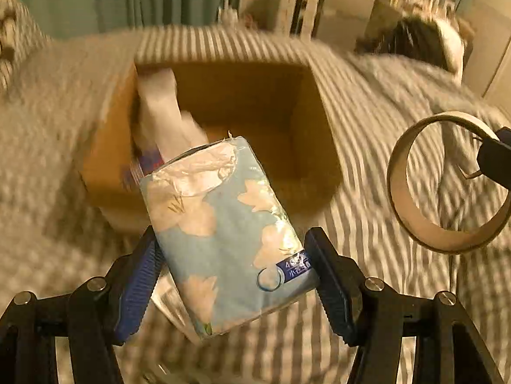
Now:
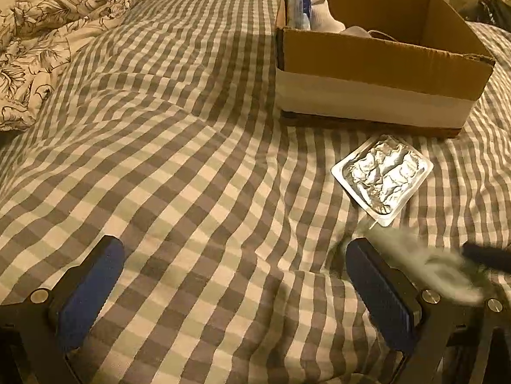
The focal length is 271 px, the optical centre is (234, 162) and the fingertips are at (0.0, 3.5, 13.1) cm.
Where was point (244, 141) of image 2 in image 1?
[79, 265]
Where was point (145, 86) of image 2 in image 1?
[6, 199]
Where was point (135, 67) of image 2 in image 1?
[0, 174]
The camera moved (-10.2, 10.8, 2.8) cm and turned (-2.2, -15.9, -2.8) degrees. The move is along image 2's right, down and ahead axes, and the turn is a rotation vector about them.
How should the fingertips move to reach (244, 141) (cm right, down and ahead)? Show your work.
Match in image 1: (79, 265)
Lens distortion: too large to triangulate
Depth ≈ 24.5 cm
Right of the camera = (x − centre x) × depth ÷ focal length = (244 − 234) × 24.5 ÷ 271 = 0.9 cm
Down from the camera = (y − centre y) × depth ÷ focal length = (141 − 162) × 24.5 ÷ 271 = -1.9 cm
Offset = (right, down, depth) − fingertips = (0.9, -1.9, 24.5) − (0.0, 3.5, 13.1) = (0.9, -5.4, 11.4) cm
Between the fingers? no
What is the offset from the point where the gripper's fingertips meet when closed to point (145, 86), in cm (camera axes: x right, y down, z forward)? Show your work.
Match in image 1: (6, 199)
Lens distortion: too large to triangulate
Depth ≈ 27.0 cm
Right of the camera ≈ -9.5 cm
Down from the camera ≈ -8.1 cm
Offset = (right, down, depth) − fingertips = (-9.5, -8.1, 27.0) − (0.0, 3.5, 13.1) = (-9.5, -11.6, 13.9) cm
Between the fingers? no
